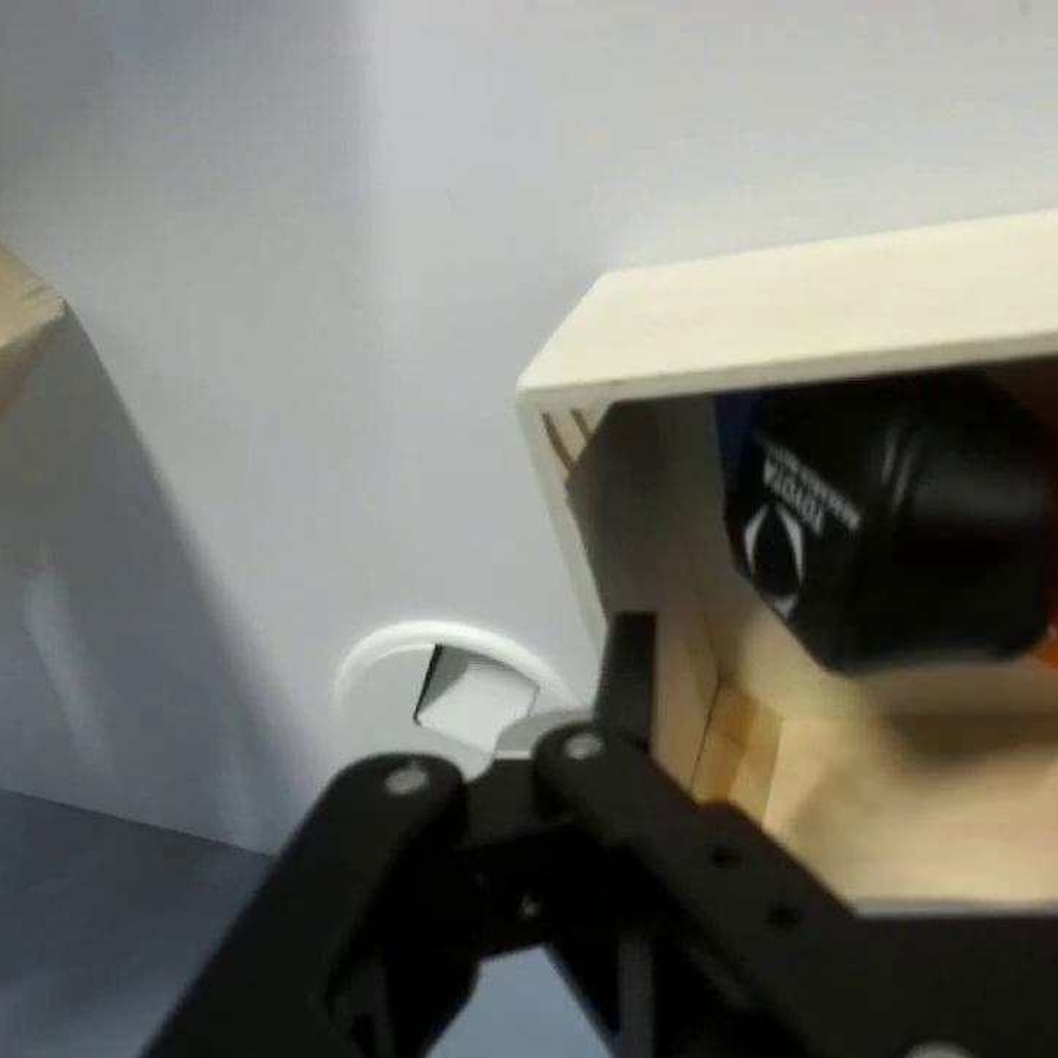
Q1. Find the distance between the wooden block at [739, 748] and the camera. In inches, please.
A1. 11 inches

